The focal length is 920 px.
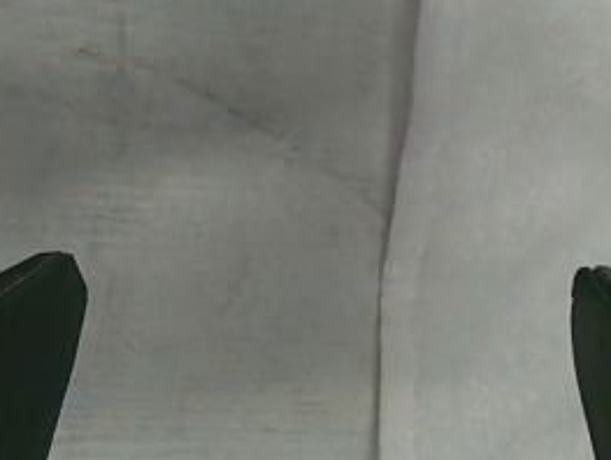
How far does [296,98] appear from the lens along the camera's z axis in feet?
0.65

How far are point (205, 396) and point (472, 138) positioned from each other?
0.294 ft

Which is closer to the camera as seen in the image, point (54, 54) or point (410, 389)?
point (54, 54)

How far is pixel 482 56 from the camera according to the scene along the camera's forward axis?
206 mm

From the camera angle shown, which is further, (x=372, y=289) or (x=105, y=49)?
(x=372, y=289)

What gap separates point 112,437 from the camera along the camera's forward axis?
0.732 ft

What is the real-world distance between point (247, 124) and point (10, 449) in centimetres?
9.4

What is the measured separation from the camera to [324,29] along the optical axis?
0.638ft

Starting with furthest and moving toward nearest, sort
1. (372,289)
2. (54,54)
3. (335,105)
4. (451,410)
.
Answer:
(451,410) > (372,289) > (335,105) > (54,54)

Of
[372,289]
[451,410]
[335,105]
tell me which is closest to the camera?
[335,105]

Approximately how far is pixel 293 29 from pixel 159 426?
101 millimetres

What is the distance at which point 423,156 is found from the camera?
0.701ft

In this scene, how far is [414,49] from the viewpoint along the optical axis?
0.20m

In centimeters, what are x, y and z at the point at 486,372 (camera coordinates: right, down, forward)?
(4.9, 3.8, 24.7)

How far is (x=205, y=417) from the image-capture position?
0.23m

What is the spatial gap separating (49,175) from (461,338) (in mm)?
112

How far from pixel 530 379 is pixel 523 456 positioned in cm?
2.6

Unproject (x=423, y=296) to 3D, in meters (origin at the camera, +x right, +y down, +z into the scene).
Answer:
(0.030, 0.016, 0.231)

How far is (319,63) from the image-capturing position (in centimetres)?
19.7

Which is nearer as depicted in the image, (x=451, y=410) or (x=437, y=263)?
(x=437, y=263)

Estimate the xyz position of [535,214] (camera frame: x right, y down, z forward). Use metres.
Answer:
(0.058, -0.004, 0.229)

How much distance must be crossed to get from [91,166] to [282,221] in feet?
0.15

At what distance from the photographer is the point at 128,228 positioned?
0.660 feet
